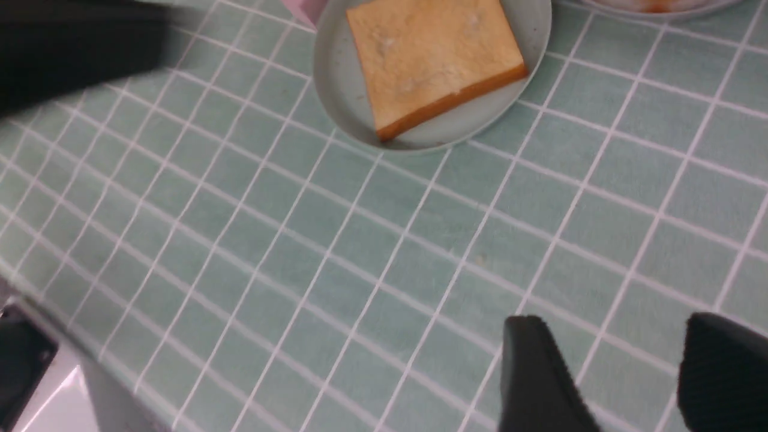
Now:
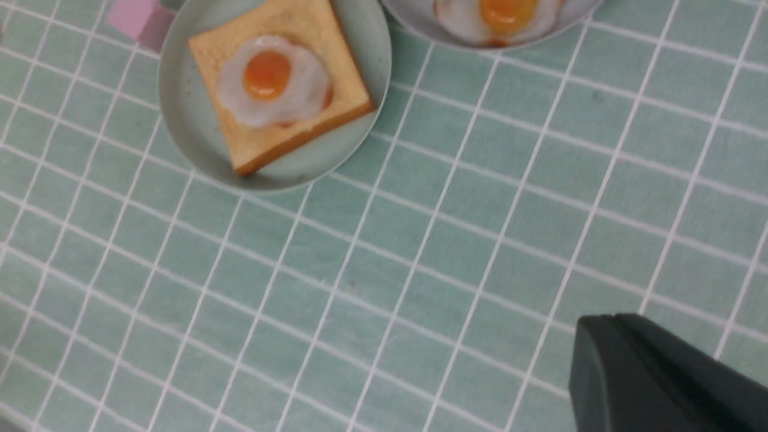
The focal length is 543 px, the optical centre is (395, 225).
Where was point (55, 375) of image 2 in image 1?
[166, 331]
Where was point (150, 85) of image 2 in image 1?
[298, 57]
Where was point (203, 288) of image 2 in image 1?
[326, 251]
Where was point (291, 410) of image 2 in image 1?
[403, 389]
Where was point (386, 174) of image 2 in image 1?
[530, 143]
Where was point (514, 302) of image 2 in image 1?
[674, 286]
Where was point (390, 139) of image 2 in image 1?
[538, 107]
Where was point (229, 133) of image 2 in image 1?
[372, 96]
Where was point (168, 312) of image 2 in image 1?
[288, 272]
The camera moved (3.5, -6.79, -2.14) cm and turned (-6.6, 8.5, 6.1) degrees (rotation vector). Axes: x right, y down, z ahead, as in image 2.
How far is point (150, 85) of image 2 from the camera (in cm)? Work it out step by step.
Same point in image 1: (298, 57)
Lens distortion: small
Corrected for the turn = (298, 57) rotated by (6.6, -8.5, -6.1) degrees = (183, -6)
Parallax in y = -6 - 85 = -91 px
Pixels from centre = -6 - 225 = -231 px
Depth = (focal length * move down - pixels from centre * move ahead) / parallax = (543 * (-6.79) - (-231) * (-2.14)) / (-91) = (-3686.97 - 494.34) / (-91) = -4181.31 / (-91) = 45.9 cm
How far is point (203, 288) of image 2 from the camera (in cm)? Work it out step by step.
Same point in image 1: (326, 251)
Lens distortion: small
Corrected for the turn = (326, 251) rotated by (6.6, -8.5, -6.1) degrees = (242, 200)
Parallax in y = 200 - 288 = -88 px
Pixels from centre = 200 - 225 = -25 px
Depth = (focal length * move down - pixels from centre * move ahead) / parallax = (543 * (-6.79) - (-25) * (-2.14)) / (-88) = (-3686.97 - 53.5) / (-88) = -3740.47 / (-88) = 42.5 cm
